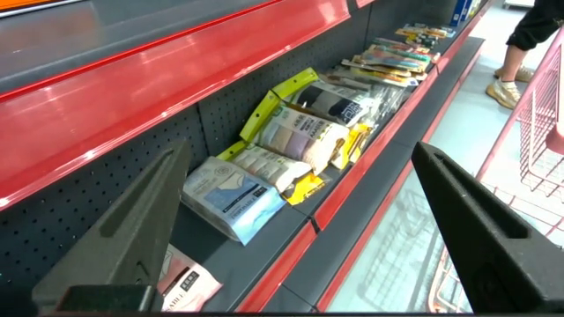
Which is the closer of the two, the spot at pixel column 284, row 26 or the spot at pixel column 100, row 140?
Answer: the spot at pixel column 100, row 140
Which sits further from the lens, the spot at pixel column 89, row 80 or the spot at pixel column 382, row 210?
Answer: the spot at pixel column 382, row 210
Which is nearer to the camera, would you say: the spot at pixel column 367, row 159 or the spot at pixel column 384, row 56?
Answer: the spot at pixel column 367, row 159
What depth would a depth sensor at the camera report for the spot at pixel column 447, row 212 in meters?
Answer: 0.104 metres
